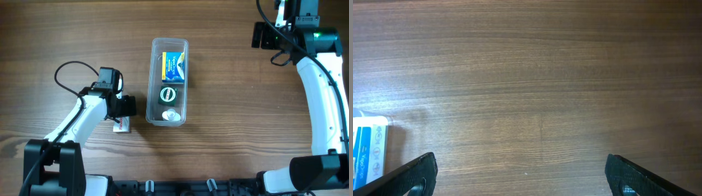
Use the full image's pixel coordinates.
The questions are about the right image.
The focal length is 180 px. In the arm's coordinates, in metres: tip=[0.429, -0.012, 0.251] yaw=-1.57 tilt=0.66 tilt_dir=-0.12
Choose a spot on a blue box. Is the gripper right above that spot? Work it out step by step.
Blue box: at (366, 155)
Spot straight below the gripper: (513, 143)
Error right in the picture ≈ -0.245 m
Error up in the picture ≈ -0.019 m
Picture right, in the arm's axes = (cos(yaw), sin(yaw)) = (cos(-1.57), sin(-1.57)) = (0.001, -1.000)
Picture up, in the arm's axes = (-sin(yaw), cos(yaw)) = (1.000, 0.001)
Move = error right × picture right + error up × picture up = -0.245 × (0.001, -1.000) + (-0.019) × (1.000, 0.001) = (-0.019, 0.245) m
New position = tip + move = (0.429, -0.012) + (-0.019, 0.245) = (0.410, 0.233) m
Length of the move = √((-0.019)² + 0.245²) = 0.246 m
Lined up (within 0.02 m)? 0.246 ≥ 0.02, so no
